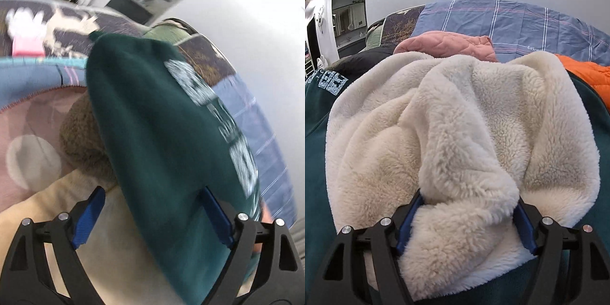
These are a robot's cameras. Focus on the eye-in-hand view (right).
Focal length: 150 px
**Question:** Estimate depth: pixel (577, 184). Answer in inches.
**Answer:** 3.2in

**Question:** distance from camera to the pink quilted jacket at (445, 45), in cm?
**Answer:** 21.6cm

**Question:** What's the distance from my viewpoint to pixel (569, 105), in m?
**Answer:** 0.087m

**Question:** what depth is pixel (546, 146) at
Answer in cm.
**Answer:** 9.6cm

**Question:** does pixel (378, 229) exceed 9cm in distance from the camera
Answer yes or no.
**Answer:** No

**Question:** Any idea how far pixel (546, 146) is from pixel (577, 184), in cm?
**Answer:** 4.0cm

